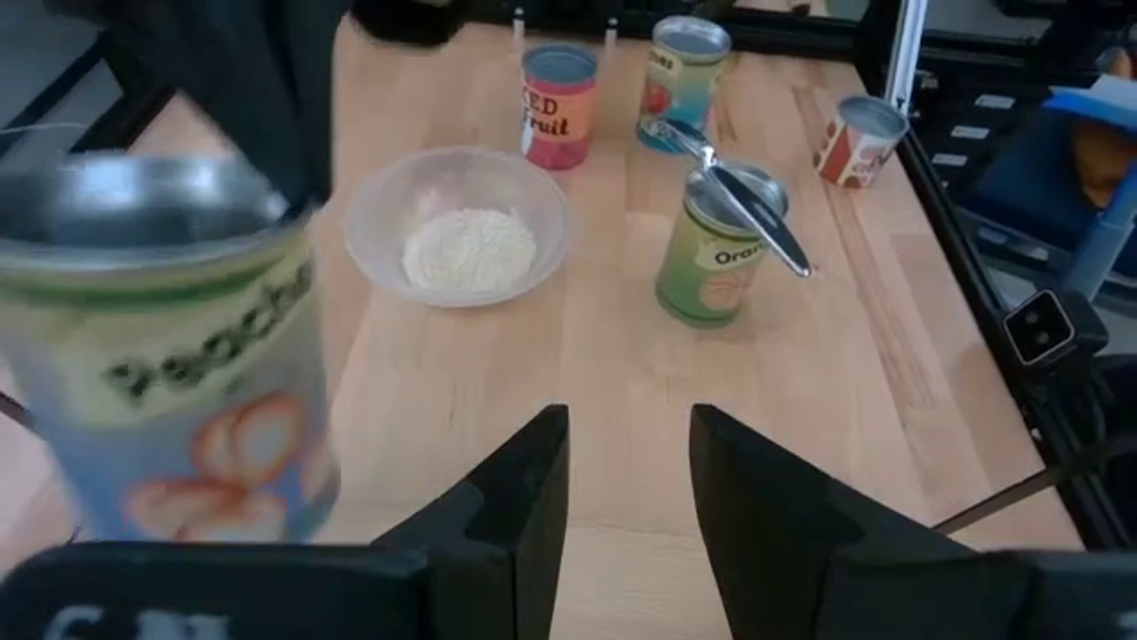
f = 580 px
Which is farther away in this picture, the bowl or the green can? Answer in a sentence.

Out of the bowl and the green can, the one further from the camera is the bowl.

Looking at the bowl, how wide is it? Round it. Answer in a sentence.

To fit around the bowl, the fingers should spread 15cm.

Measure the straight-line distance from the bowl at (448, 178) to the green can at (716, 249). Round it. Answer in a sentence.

Taking depth into account, the bowl at (448, 178) and the green can at (716, 249) are 22cm apart.

